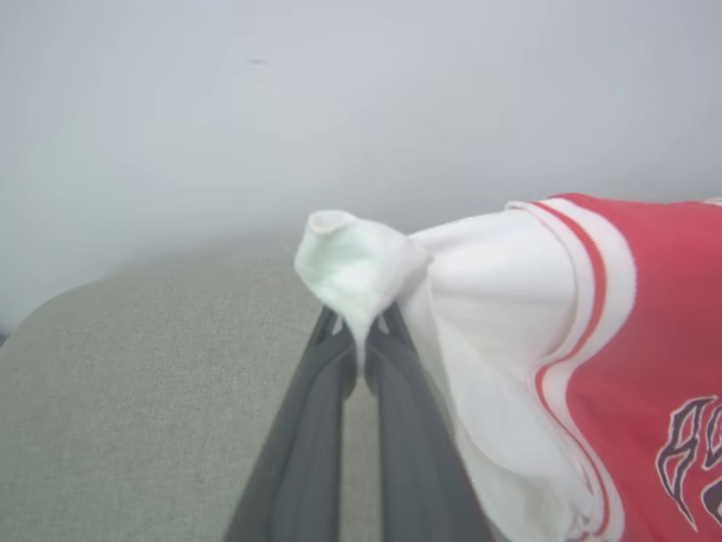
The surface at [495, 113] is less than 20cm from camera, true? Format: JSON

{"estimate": false}

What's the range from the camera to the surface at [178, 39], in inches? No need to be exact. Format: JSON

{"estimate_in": 15}

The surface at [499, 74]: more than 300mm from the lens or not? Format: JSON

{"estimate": true}

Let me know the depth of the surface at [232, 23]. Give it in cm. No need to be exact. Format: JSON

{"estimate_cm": 37}

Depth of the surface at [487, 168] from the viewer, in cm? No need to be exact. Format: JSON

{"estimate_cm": 50}

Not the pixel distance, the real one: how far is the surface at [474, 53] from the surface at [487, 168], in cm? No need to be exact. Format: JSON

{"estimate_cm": 15}

